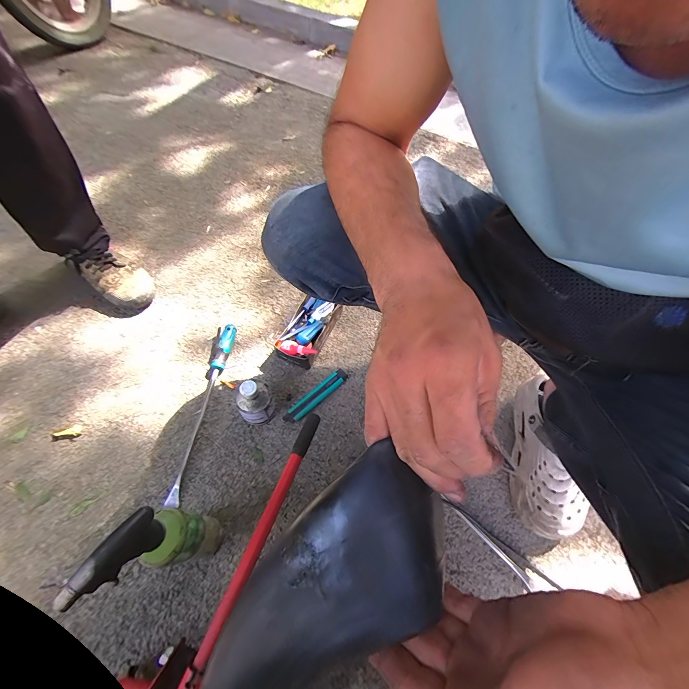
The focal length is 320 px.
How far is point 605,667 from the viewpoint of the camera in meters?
0.14

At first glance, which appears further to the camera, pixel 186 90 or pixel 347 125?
pixel 186 90

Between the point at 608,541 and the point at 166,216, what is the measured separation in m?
1.25

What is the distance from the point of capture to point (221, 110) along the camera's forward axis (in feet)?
4.22

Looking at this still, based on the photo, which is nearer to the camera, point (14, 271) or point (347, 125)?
point (347, 125)

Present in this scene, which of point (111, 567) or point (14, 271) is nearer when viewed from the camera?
point (111, 567)

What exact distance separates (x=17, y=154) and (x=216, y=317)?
1.318ft

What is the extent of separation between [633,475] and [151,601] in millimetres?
639

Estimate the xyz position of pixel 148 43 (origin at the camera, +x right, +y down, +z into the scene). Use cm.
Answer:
(-103.7, -159.3, 169.6)

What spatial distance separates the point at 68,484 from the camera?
1.770ft

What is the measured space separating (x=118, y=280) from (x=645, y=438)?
2.977 ft

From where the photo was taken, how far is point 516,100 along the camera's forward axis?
20.3cm

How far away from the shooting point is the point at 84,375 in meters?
0.64

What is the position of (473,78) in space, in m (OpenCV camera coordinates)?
(0.088, -0.182, 0.219)

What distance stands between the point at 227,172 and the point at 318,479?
98.8 cm

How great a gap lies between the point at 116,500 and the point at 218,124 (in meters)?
1.31

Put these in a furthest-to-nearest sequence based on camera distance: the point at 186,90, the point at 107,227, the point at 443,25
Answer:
the point at 186,90 → the point at 107,227 → the point at 443,25

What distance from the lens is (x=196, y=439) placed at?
59.6 centimetres

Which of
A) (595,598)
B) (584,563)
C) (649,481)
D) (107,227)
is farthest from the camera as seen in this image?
(107,227)

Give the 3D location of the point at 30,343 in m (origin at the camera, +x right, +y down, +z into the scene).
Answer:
(-0.647, -0.002, 0.660)

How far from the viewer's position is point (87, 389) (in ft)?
2.05

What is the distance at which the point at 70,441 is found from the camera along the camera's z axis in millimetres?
573

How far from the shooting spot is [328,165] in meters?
0.34
